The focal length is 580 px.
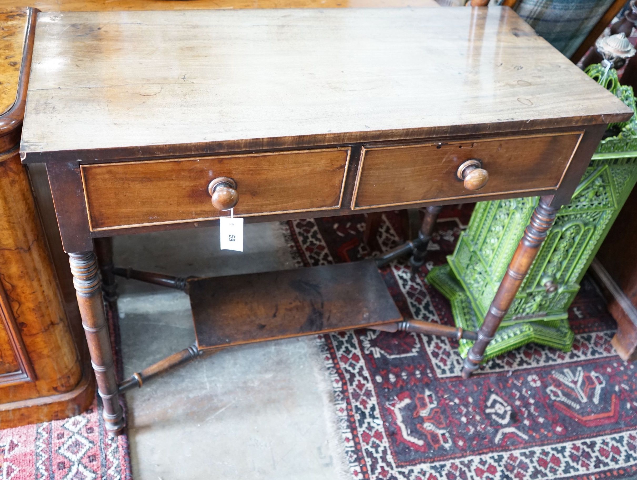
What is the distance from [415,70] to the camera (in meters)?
1.23

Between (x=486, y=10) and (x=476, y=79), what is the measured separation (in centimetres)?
39

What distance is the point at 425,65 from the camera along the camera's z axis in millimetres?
1252

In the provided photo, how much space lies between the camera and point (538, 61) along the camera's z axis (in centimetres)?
132

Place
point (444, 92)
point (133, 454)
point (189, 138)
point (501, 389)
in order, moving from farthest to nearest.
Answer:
point (501, 389) → point (133, 454) → point (444, 92) → point (189, 138)

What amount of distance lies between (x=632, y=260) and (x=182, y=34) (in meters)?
1.57

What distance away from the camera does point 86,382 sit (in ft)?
5.14

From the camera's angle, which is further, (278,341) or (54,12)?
(278,341)

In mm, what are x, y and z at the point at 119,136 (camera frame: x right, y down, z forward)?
(-330, -171, 957)

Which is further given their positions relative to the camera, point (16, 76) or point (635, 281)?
point (635, 281)

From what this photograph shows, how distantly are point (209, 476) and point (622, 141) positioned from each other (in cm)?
136

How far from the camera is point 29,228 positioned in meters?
1.19

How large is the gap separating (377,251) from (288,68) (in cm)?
108

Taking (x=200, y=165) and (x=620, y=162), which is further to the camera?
(x=620, y=162)

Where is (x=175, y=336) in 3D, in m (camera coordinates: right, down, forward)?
(-0.44, 0.30, 1.78)

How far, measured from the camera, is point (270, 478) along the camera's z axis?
1.49 m

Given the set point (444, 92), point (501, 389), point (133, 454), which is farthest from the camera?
point (501, 389)

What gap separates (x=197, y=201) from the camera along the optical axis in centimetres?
108

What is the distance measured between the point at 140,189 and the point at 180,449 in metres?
0.81

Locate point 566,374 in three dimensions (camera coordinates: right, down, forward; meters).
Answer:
(0.79, 0.43, 1.84)

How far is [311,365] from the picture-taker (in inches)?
69.1

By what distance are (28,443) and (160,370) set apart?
38 cm

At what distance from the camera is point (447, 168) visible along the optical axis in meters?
1.18
